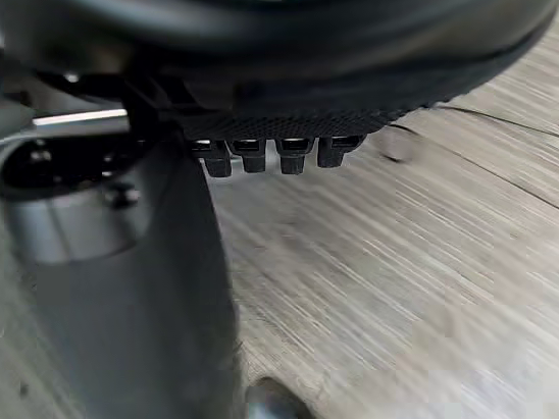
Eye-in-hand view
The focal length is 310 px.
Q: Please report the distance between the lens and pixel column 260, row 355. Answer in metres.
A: It's about 0.57 m away.
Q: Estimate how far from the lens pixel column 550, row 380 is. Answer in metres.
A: Roughly 0.53 m.
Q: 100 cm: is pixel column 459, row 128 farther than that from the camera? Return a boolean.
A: false
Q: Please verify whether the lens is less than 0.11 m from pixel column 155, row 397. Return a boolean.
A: true
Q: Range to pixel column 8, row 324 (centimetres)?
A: Its depth is about 61 cm.
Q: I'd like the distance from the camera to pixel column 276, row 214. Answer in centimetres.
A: Its depth is about 68 cm.
